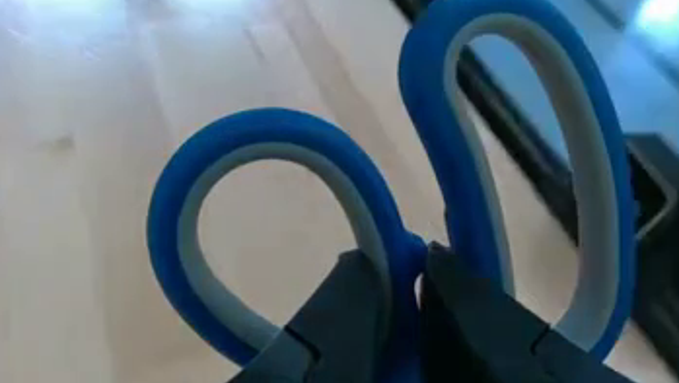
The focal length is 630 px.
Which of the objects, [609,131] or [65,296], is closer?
[609,131]

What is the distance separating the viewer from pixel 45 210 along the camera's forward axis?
0.269 meters

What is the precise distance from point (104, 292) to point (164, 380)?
1.78 inches

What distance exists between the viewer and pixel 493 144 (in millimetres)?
369

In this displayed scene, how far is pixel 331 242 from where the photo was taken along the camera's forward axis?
0.294 meters

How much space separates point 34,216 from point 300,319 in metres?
0.229

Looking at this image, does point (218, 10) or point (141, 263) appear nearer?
point (141, 263)

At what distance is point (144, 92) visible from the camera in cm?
33.2

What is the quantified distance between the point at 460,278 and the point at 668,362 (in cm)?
25.6

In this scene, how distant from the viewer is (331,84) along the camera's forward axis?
37.1cm

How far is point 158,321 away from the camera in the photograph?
248mm

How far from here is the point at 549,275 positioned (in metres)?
0.312

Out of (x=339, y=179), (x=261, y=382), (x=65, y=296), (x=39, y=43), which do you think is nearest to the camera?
(x=261, y=382)

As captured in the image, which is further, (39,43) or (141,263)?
(39,43)

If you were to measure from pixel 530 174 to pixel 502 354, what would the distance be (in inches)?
11.92

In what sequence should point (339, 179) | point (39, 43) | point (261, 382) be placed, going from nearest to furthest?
point (261, 382)
point (339, 179)
point (39, 43)

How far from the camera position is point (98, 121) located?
0.310 metres

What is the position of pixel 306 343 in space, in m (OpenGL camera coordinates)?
(-0.004, -0.017, -0.070)

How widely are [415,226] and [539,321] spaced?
9.38 inches

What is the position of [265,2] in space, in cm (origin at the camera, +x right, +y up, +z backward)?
(-5.0, 12.7, -41.7)

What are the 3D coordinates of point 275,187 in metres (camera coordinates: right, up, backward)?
(-0.032, 0.002, -0.307)

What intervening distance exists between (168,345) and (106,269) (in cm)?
4.4

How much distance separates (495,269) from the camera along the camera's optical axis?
0.334ft
